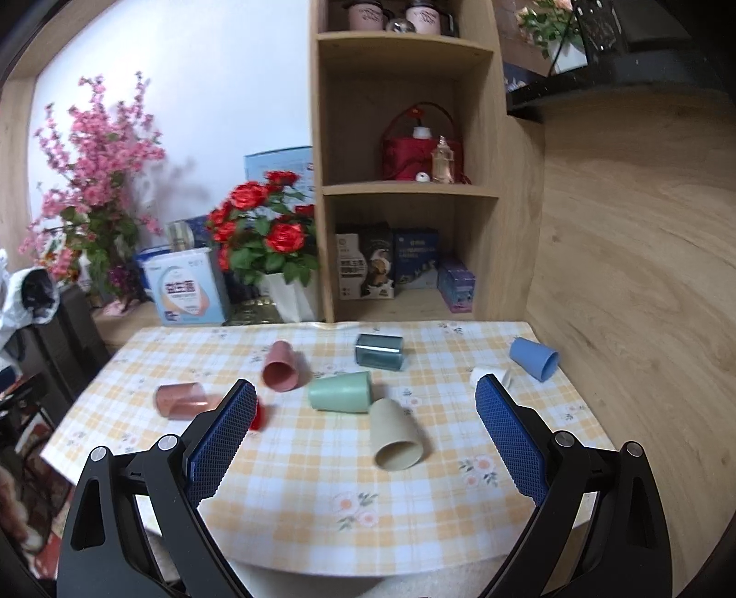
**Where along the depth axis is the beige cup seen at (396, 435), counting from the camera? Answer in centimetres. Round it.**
36

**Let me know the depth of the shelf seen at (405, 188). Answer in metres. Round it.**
0.58

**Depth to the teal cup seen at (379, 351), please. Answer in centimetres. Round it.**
57

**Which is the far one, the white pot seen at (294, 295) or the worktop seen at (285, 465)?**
white pot

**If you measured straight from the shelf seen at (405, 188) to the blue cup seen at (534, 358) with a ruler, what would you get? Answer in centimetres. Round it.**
46

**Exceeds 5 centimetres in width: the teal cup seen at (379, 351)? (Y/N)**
Y

